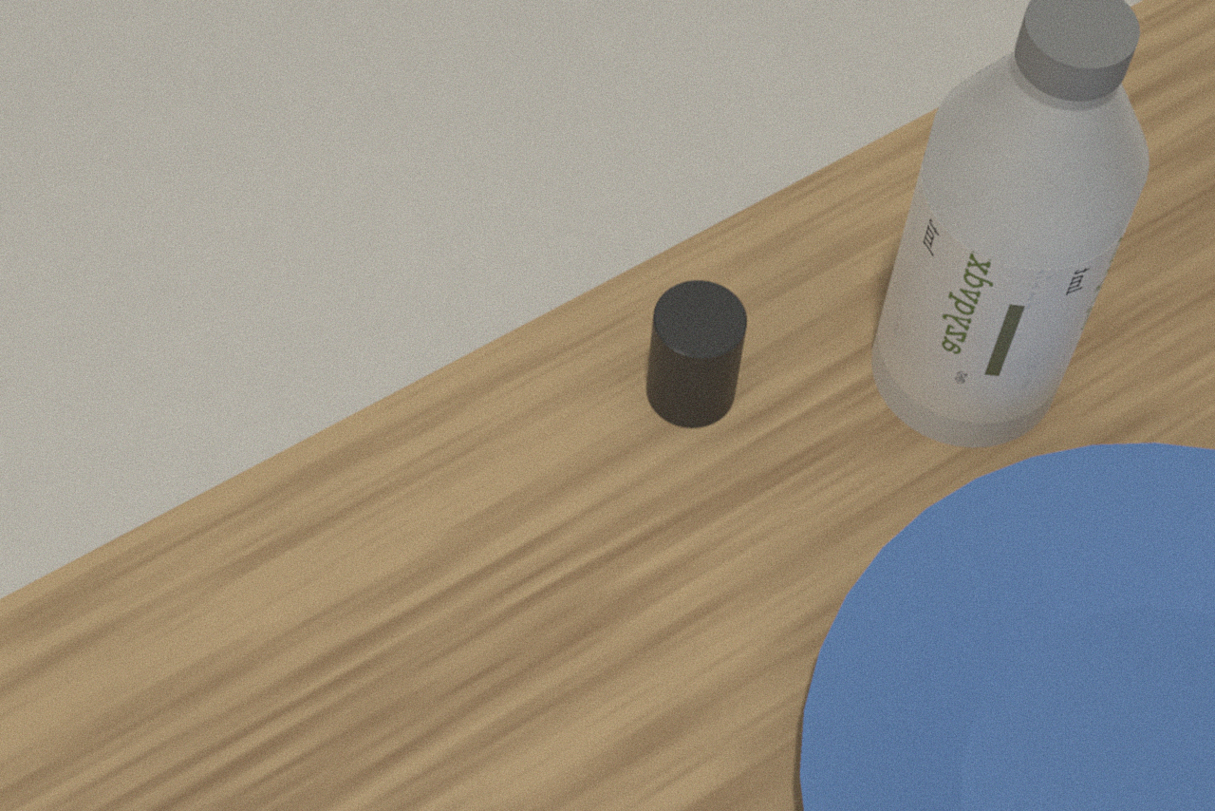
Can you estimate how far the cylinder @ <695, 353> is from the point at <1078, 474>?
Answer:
0.125 m
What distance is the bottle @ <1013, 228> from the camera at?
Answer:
0.554 m
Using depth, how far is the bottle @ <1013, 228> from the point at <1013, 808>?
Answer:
0.167 m
